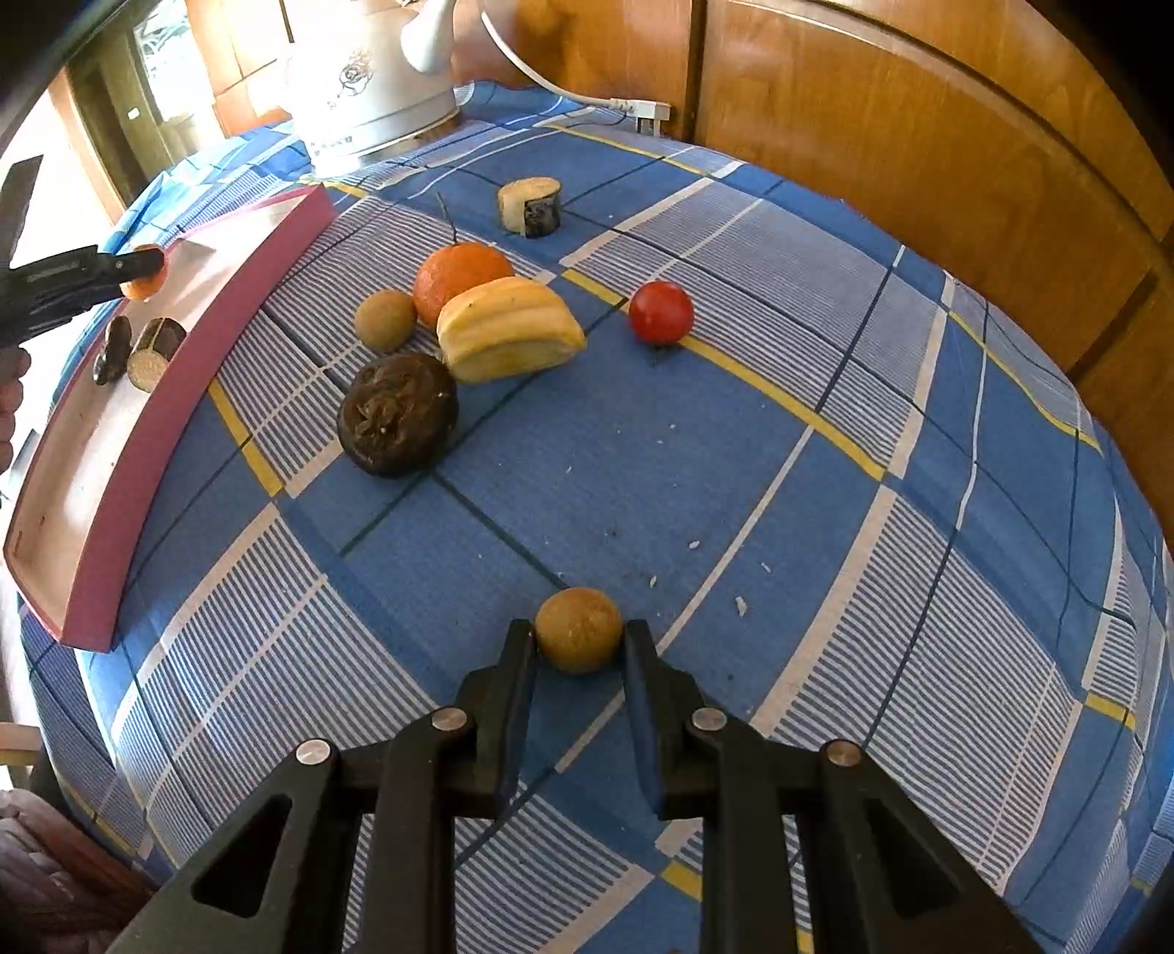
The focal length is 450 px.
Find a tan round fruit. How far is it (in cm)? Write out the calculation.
Position in the image: (580, 624)
Edge pixels: (566, 590), (593, 670)
Span in the image = sqrt((593 - 566)**2 + (670 - 590)**2) = 84 px
True span ~ 2.2 cm
Distance = focal length * true span / span in the image = 450 * 2.2 / 84 = 11.8 cm
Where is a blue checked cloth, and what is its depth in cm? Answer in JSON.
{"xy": [858, 508], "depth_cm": 14.1}
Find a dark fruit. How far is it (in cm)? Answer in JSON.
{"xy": [397, 415], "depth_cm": 13.2}
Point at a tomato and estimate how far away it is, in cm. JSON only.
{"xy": [658, 310], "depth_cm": 15.6}
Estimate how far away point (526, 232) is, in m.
0.198
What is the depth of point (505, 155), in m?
0.244
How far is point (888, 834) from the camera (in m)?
0.046
